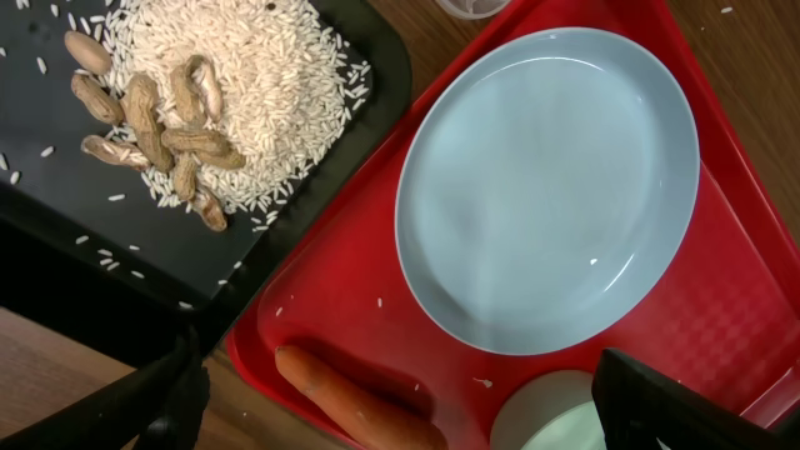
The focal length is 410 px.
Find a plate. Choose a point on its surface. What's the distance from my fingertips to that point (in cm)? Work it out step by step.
Where the fingertips would meet: pixel (397, 369), depth ≈ 9.5 cm
Plate: pixel (548, 189), depth ≈ 24.3 cm
Forward = object depth - fingertip depth = 24.3 - 9.5 = 14.8 cm
Right of the fingertips ≈ 8.9 cm
Down from the fingertips ≈ -5.6 cm
Total distance = sqrt(forward^2 + right^2 + down^2) = sqrt(14.8^2 + 8.9^2 + (-5.6)^2) = 18.2 cm
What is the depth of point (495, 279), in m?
0.25
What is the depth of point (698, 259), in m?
0.28
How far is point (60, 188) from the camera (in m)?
0.19
